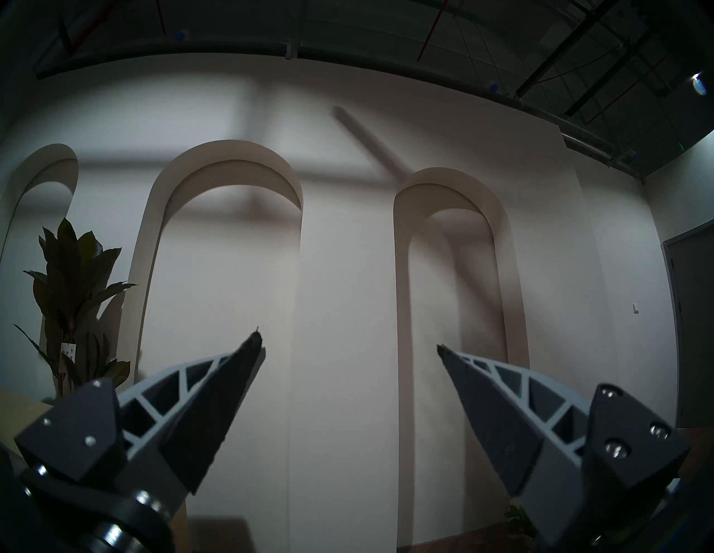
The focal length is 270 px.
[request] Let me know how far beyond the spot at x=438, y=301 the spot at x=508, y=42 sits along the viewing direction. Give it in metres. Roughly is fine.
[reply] 1.4 m.
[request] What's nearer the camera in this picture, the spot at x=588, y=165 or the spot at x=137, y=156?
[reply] The spot at x=137, y=156.
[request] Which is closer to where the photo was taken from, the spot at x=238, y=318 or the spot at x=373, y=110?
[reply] The spot at x=238, y=318.
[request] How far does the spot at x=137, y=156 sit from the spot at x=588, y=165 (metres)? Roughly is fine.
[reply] 3.8 m.
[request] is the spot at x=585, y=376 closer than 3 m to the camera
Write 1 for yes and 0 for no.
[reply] 1
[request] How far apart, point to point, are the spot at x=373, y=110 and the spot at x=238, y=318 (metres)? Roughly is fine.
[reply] 1.5 m.
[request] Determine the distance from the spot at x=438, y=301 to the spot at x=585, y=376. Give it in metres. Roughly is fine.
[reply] 1.1 m.
